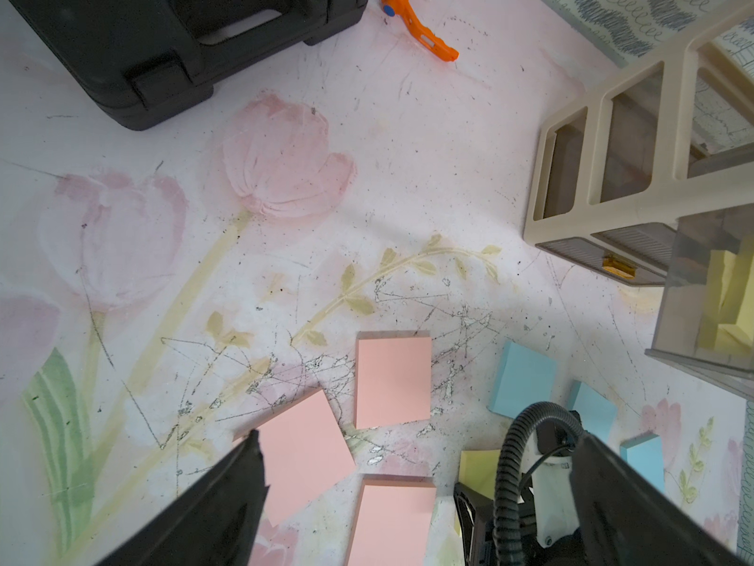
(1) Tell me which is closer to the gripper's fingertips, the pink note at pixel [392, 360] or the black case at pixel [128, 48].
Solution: The pink note.
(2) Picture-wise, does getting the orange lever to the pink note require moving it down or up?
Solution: Down.
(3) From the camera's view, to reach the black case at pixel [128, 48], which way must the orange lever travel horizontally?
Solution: Left.
